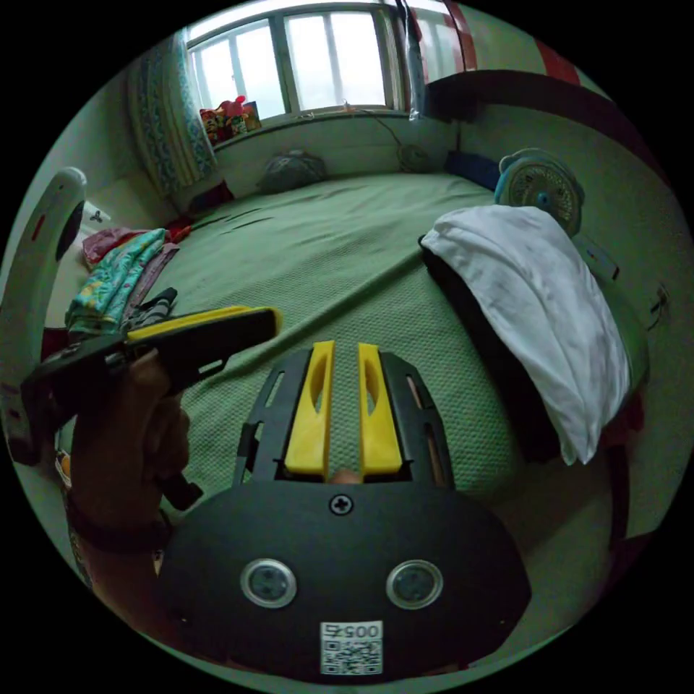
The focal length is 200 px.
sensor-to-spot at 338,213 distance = 617 mm.
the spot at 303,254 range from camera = 463 mm.
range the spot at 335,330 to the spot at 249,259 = 379 mm.
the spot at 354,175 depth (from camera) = 1080 mm.
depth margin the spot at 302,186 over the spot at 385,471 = 969 mm.
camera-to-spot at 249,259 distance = 495 mm.
